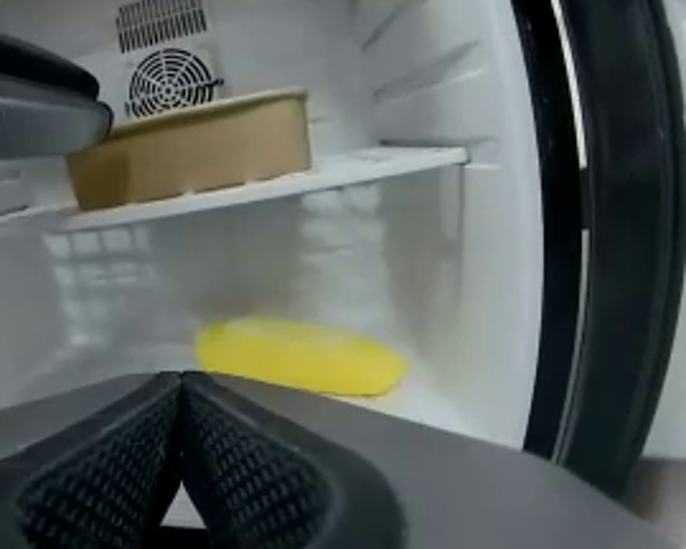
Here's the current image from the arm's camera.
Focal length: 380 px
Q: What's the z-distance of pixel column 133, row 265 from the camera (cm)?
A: approx. 36.0 centimeters
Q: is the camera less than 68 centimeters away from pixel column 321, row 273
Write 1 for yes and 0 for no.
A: 1
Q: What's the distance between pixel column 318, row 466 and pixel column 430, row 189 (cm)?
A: approx. 20.2 centimeters
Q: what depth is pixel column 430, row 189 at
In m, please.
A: approx. 0.250 meters
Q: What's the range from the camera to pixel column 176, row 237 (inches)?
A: approx. 14.1 inches
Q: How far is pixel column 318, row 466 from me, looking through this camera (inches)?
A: approx. 3.0 inches
